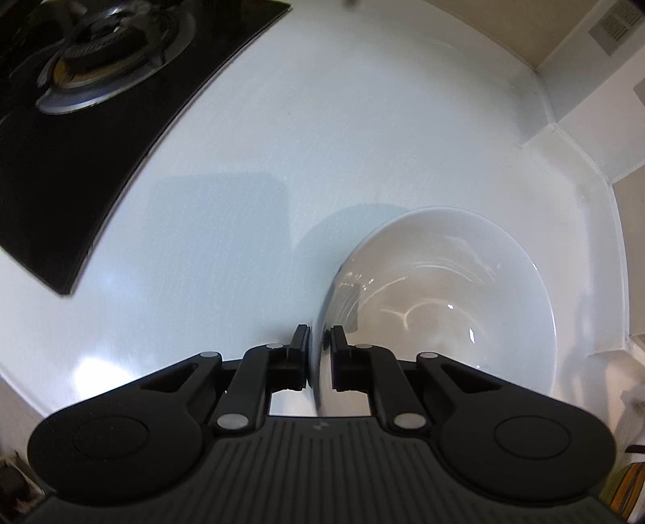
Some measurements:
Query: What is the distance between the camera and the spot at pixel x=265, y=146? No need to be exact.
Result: I'd say 21 cm.
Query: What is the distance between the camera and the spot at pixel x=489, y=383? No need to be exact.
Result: I'd say 7 cm.
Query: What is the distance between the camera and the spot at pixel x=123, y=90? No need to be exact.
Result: I'd say 19 cm.
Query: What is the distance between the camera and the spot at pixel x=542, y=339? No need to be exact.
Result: I'd say 14 cm.
